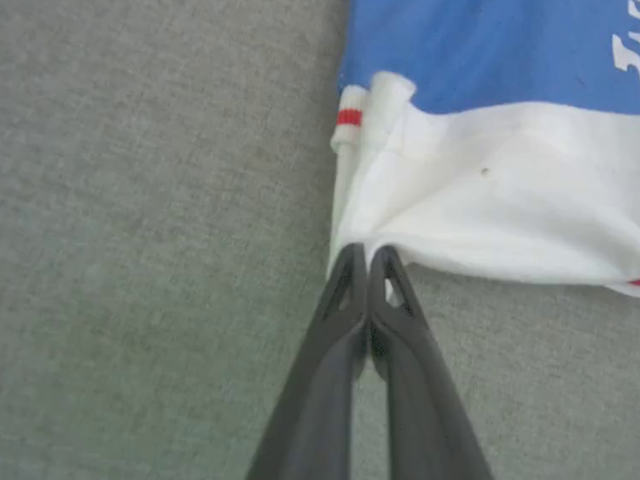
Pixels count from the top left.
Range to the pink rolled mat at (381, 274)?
can't see any pink rolled mat
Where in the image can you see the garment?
(534, 21)
